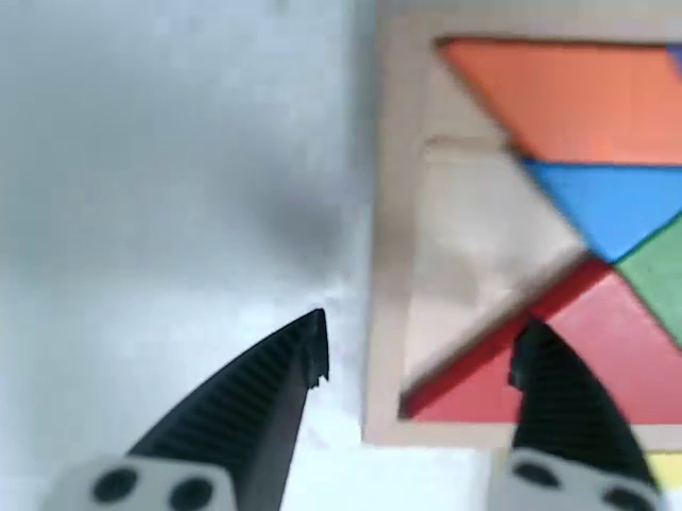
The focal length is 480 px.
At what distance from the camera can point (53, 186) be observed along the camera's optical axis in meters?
0.119

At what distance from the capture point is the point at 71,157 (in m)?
0.117

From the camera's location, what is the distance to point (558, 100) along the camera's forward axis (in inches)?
4.37

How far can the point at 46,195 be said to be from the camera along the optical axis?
0.119m

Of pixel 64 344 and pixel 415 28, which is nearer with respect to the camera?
pixel 415 28

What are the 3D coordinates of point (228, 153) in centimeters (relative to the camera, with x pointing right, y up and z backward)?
(-3.0, 2.5, -11.8)

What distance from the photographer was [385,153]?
4.51 inches

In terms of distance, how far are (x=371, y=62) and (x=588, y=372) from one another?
0.083 meters

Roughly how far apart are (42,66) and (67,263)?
0.048m

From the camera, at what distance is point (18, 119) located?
0.370 ft

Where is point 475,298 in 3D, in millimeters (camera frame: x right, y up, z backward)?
(34, -12, -132)

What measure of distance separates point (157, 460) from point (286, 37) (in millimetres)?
90

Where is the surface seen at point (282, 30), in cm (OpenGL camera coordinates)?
(-1.5, 5.1, -11.0)

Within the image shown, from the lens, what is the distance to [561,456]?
0.080m

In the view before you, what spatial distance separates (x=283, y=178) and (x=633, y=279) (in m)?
0.094

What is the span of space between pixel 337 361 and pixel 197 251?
0.050m

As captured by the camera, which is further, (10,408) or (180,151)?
(10,408)

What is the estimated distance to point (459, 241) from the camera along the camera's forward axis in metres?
0.127

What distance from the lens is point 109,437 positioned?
5.75 inches
